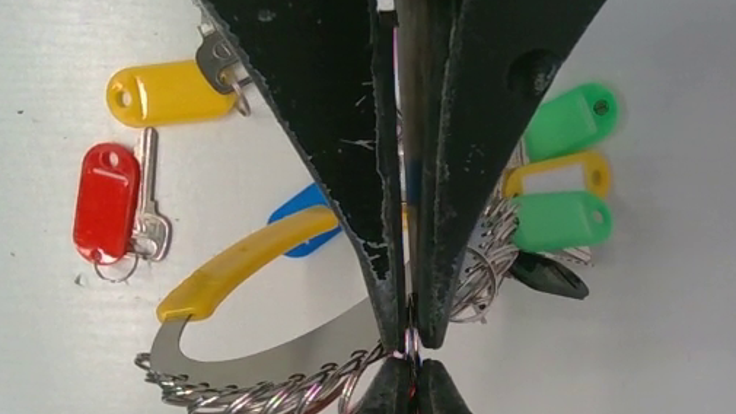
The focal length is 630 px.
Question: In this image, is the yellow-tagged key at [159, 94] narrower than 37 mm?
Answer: Yes

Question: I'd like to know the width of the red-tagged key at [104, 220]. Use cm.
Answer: 2.4 cm

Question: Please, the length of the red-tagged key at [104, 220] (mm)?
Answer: 48 mm

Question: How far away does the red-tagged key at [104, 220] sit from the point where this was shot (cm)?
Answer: 24.8 cm

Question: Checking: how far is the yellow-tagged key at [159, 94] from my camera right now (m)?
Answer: 0.235 m

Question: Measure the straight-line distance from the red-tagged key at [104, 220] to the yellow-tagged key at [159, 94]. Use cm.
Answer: 5.5 cm

